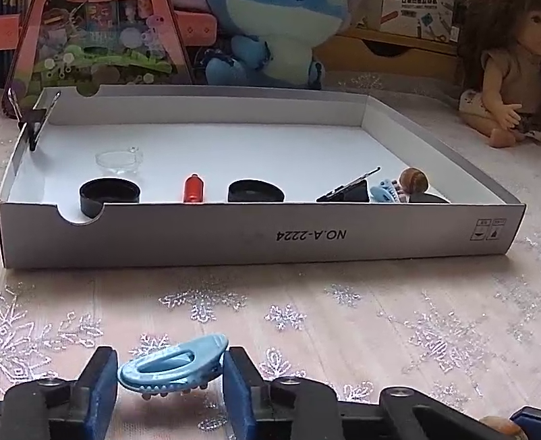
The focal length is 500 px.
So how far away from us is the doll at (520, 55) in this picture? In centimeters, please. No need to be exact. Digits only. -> 57
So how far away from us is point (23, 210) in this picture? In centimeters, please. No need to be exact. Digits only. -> 20
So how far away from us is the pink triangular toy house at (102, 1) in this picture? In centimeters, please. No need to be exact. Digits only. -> 42
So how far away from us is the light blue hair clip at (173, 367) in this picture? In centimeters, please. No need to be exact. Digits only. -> 16
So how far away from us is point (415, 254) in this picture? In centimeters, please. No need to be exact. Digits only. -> 28
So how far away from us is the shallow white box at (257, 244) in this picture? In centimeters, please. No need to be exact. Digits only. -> 24
